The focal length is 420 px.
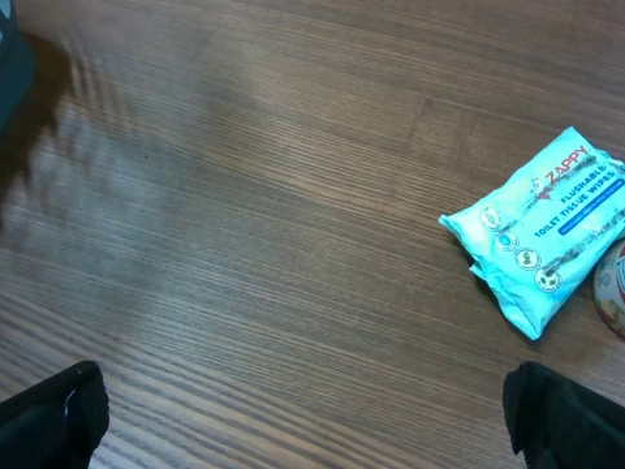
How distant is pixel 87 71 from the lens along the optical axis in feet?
1.004

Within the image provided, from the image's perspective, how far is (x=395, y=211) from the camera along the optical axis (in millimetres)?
276

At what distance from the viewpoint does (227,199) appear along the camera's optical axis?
27.7cm

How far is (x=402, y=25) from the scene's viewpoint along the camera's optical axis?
0.324 meters

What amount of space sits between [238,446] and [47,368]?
121 millimetres

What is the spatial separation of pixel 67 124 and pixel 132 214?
86 mm

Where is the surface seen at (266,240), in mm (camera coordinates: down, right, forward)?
(4, -29, 269)

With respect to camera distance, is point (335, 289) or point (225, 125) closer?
point (335, 289)

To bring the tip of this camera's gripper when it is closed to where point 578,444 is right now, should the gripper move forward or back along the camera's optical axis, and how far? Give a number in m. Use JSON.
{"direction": "back", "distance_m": 0.020}

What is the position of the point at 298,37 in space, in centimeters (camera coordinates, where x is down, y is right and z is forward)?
(-14.9, -1.0, 31.9)

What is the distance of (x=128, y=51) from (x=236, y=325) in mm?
219

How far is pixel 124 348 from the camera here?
0.811 feet

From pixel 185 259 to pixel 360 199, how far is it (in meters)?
0.118

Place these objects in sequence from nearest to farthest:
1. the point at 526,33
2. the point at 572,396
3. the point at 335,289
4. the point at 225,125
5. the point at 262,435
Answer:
the point at 572,396 → the point at 262,435 → the point at 335,289 → the point at 225,125 → the point at 526,33

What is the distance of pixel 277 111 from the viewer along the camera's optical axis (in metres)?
0.298

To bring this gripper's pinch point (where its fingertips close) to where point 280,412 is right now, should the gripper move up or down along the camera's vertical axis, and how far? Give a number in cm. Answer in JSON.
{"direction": "down", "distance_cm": 6.7}

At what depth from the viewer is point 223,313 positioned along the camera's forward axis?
25.4 centimetres

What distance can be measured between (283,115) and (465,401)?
0.714ft

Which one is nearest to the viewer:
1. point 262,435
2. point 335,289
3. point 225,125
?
point 262,435

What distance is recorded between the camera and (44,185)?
278mm

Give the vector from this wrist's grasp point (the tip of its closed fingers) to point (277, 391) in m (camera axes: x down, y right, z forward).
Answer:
(0.056, -0.019, 0.146)

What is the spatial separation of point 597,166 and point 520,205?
0.053 m

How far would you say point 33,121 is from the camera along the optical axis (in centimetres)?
29.2

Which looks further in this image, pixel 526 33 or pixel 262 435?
pixel 526 33

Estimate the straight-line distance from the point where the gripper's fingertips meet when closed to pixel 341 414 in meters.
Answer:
0.159

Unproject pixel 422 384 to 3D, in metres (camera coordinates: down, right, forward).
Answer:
(0.087, 0.064, 0.244)
